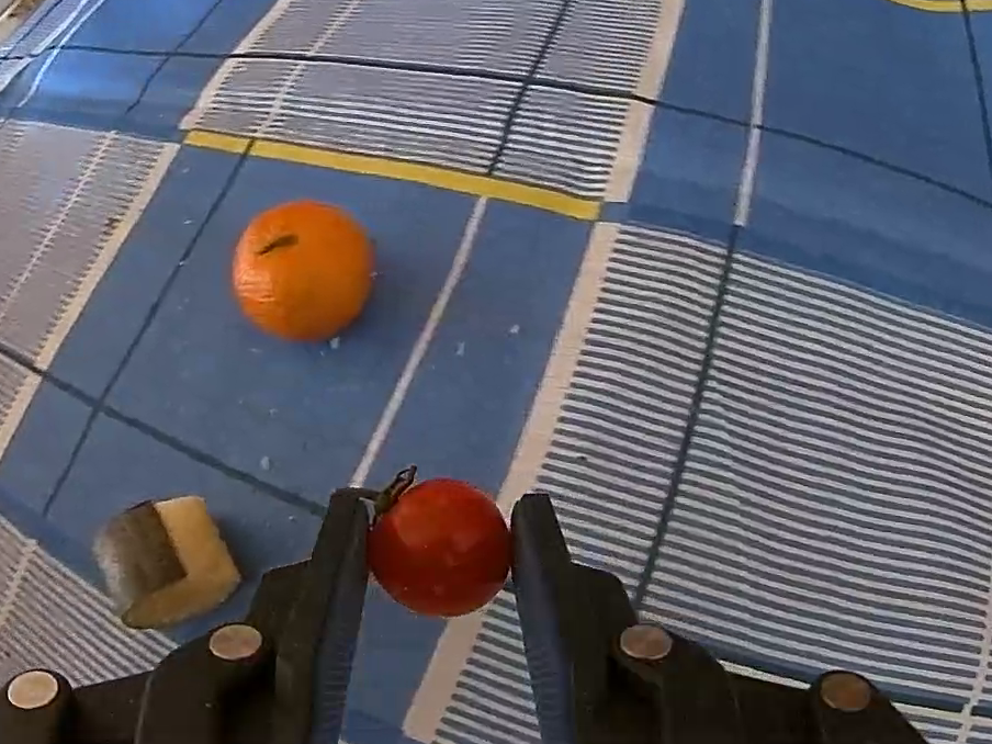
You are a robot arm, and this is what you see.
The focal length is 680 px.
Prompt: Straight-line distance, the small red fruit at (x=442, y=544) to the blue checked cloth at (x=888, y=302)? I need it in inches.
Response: About 6 inches

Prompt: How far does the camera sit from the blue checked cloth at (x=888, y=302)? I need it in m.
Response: About 0.16 meters

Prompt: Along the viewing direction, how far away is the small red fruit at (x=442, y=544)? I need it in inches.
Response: About 4 inches

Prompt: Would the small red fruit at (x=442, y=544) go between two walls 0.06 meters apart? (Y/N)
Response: Y

